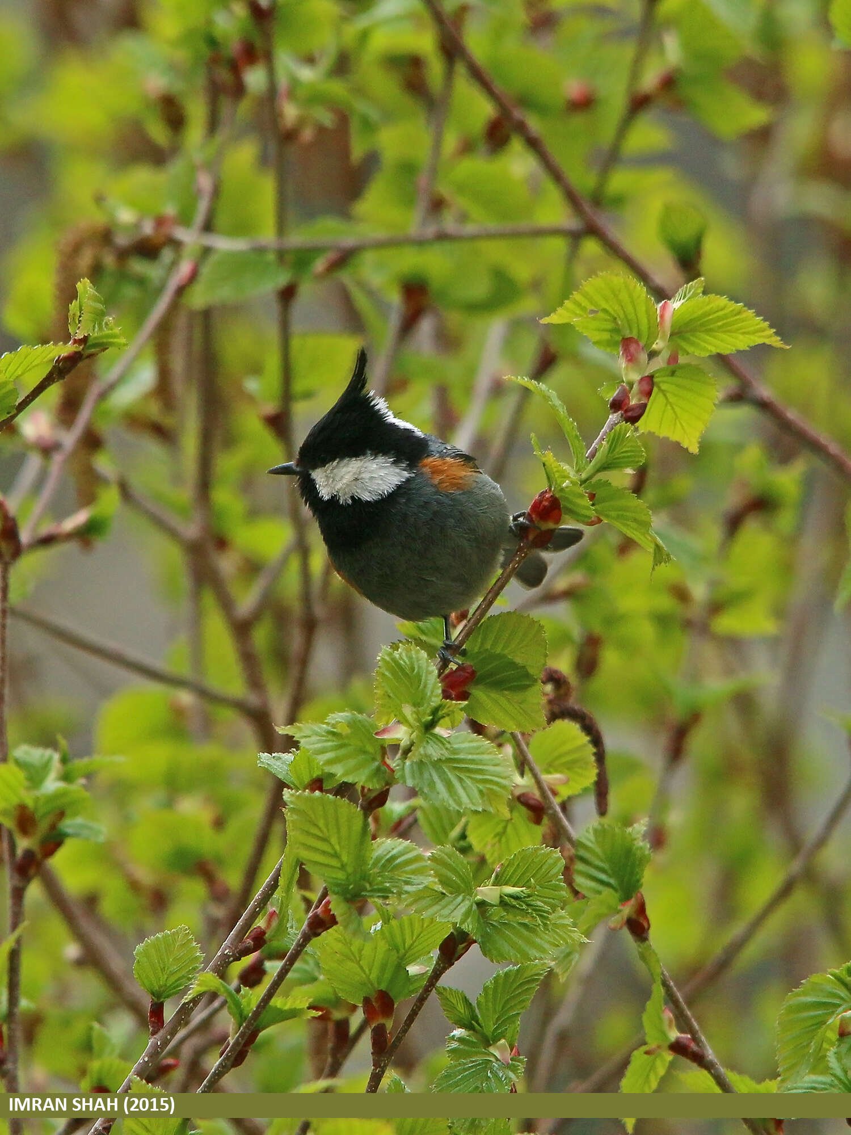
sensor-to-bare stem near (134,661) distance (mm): 535
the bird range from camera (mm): 507
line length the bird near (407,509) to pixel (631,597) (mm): 91
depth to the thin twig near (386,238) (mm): 528
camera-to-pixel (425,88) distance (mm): 628
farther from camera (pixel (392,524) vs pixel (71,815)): pixel (392,524)
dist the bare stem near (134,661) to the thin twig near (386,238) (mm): 140
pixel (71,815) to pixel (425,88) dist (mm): 304
